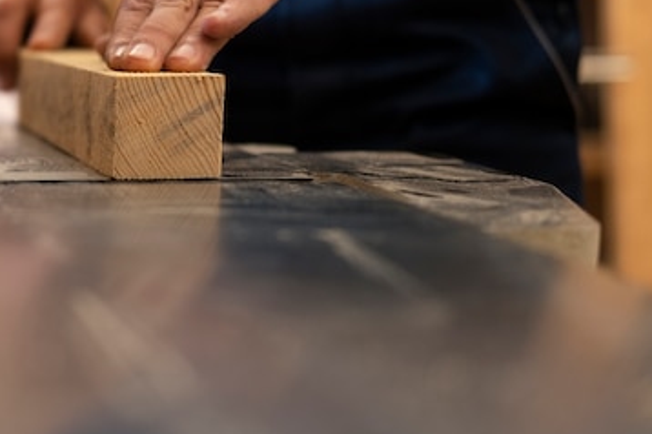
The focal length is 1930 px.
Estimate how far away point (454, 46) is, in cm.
116.3
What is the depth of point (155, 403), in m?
0.570
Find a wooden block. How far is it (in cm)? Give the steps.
Position in the image: (124, 115)
Edge pixels: (19, 86), (219, 141)
Apparent size = √((219 − 19)² + (141 − 86)²) = 207 px
Actual size ≈ 9.5 cm
Depth = focal length × actual size / apparent size = 1930 × 9.5 / 207 = 88.6 cm
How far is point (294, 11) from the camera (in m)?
1.190
